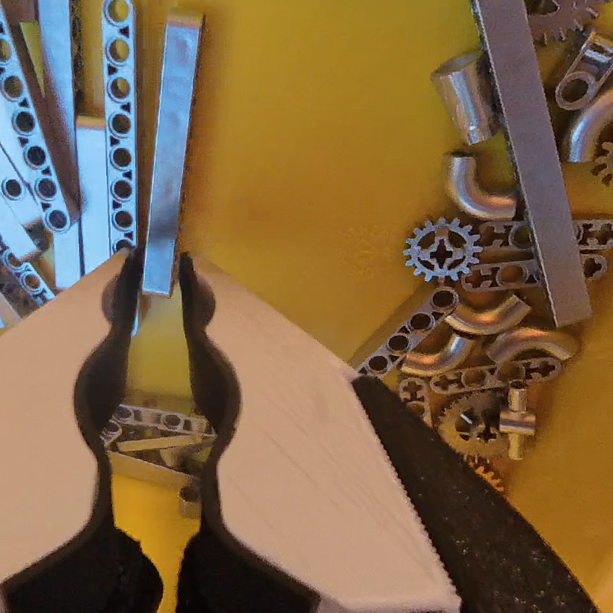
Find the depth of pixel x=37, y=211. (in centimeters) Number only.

14.8

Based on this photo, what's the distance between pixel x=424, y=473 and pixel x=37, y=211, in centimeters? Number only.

11.8

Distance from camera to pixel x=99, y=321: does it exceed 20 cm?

no

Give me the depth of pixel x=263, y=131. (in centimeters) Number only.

14.7

